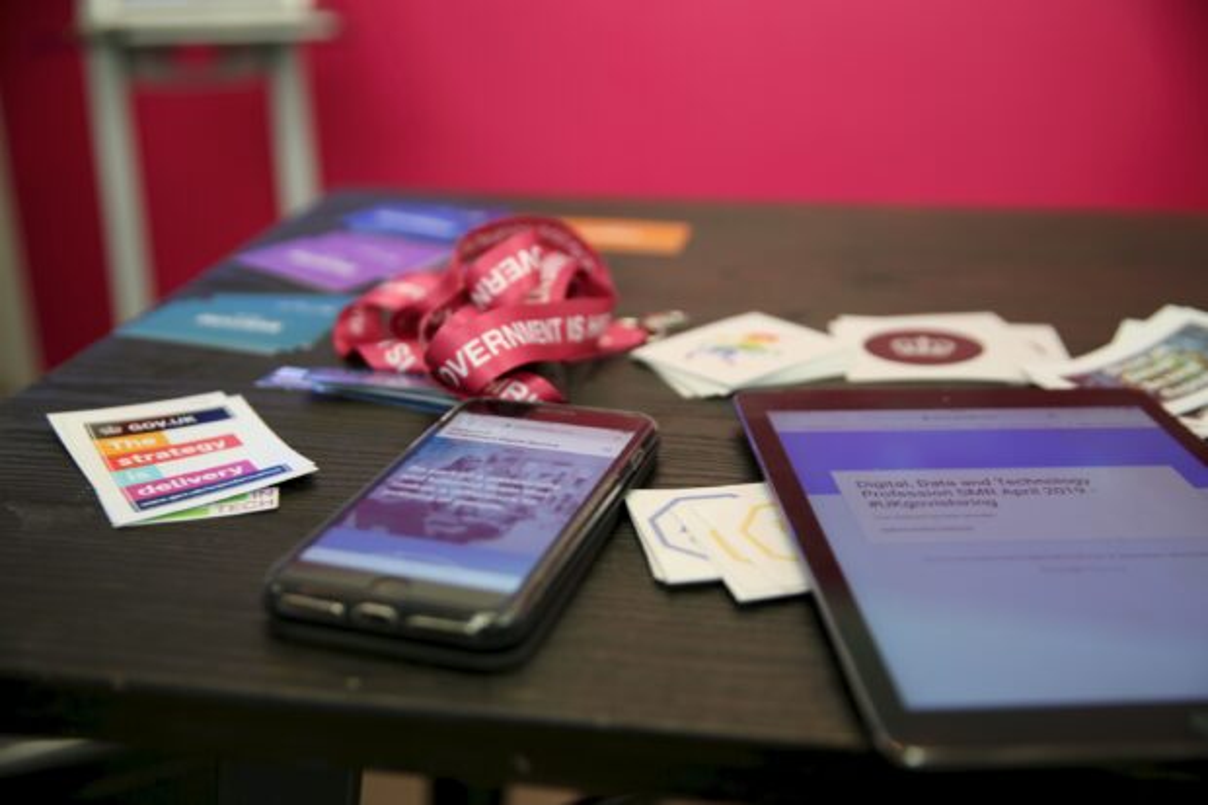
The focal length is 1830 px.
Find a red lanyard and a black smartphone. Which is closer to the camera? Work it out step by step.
Red lanyard: at (493, 314), depth ≈ 66.3 cm
Black smartphone: at (468, 536), depth ≈ 53.0 cm
Comparison: 53.0 < 66.3
Closer to the camera: black smartphone
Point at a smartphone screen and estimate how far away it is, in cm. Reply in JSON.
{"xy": [474, 503], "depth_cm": 54.9}
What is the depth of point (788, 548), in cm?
54.9
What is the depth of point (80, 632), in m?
0.51
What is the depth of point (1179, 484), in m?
0.57
